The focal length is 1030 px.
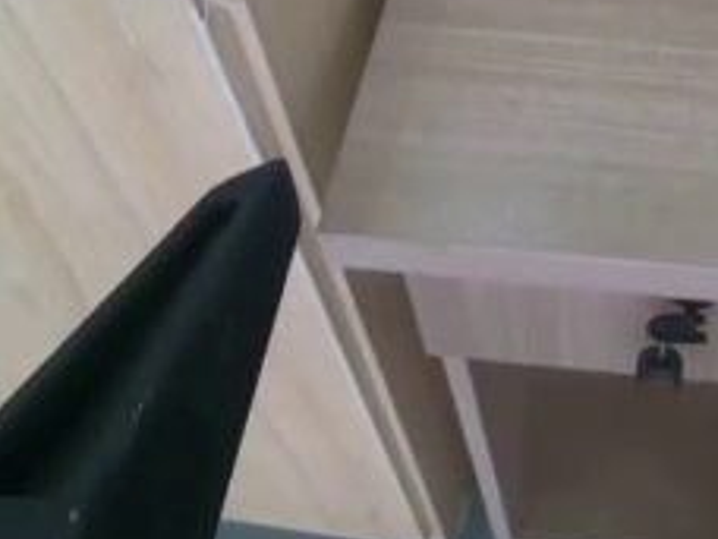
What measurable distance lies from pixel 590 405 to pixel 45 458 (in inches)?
38.43

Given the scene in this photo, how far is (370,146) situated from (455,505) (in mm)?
623

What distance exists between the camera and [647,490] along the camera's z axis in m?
0.98

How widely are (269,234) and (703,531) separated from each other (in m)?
0.93

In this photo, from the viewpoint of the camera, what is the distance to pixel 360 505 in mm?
962

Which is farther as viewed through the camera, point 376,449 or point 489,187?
point 376,449

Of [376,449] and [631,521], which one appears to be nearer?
[376,449]

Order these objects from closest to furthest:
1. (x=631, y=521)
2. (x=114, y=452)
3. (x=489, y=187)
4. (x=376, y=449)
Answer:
1. (x=114, y=452)
2. (x=489, y=187)
3. (x=376, y=449)
4. (x=631, y=521)

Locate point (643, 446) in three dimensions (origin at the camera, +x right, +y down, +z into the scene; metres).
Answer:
(0.274, 0.174, 1.002)

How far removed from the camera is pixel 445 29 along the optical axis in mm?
540

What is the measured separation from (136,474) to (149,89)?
422 mm

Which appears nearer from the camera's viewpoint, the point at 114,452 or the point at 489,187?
the point at 114,452

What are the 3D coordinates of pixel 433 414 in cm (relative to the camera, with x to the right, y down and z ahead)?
(6.2, 12.2, 89.2)

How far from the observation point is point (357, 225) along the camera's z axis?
19.05 inches

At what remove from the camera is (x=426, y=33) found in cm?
54.1

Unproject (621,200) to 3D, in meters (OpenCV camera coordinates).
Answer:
(0.118, -0.031, 0.467)

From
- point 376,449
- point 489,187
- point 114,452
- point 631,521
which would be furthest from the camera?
point 631,521

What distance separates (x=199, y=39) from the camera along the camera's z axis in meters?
0.46

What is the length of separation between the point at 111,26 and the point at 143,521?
399 millimetres

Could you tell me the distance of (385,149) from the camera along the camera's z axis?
0.51 meters

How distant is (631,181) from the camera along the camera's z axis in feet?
1.55

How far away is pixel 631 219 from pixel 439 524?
0.61 m

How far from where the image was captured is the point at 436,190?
1.598 feet
